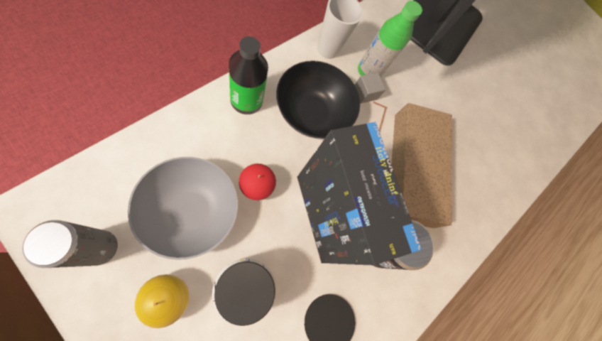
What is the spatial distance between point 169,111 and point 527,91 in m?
0.82

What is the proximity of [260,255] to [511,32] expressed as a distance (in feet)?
2.80

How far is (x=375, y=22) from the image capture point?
2.301 feet

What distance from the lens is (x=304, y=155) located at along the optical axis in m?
0.57

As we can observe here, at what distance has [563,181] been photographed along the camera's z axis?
852 mm

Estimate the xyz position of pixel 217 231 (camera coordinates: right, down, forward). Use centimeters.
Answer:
(-13.4, 9.7, 48.1)

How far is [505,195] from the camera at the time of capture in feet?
2.10

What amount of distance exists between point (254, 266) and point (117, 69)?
4.836 feet

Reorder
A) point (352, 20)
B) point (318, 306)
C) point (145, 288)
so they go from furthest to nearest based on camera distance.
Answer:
1. point (352, 20)
2. point (318, 306)
3. point (145, 288)

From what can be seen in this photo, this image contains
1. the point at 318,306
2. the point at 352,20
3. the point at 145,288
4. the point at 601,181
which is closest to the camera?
the point at 145,288

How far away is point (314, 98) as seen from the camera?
60.5 centimetres

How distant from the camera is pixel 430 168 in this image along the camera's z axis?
0.56 meters

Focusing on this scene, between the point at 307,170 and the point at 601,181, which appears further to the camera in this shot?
the point at 601,181

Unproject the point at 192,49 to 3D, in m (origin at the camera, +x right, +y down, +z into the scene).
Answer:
(-0.570, -0.633, 1.565)

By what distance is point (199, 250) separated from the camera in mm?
453

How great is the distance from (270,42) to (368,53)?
1215 millimetres

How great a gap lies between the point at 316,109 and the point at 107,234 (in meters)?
0.41

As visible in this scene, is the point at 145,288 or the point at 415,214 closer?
the point at 145,288

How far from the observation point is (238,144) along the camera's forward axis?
549 millimetres

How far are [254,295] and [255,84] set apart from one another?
0.31 meters

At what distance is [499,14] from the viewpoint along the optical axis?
798 mm

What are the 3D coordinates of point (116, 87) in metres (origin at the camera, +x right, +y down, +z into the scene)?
(-0.879, -0.398, 1.428)
